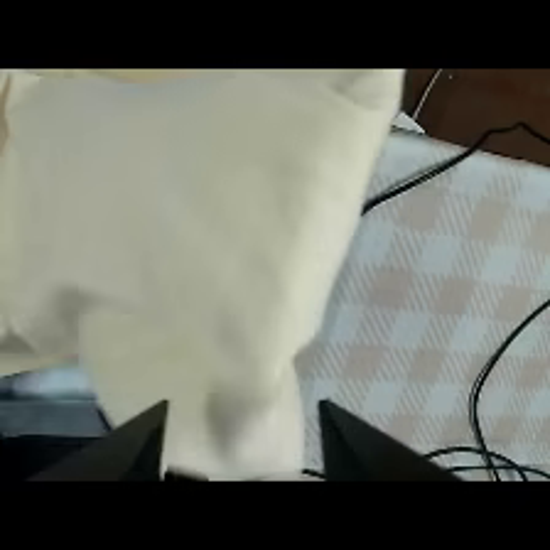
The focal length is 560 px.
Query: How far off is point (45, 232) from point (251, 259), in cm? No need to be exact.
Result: 13 cm
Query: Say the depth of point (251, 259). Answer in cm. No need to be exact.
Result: 32 cm
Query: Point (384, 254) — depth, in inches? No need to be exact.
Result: 19 in
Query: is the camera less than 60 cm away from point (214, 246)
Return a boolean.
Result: true
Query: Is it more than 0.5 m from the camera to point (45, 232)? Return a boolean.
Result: false
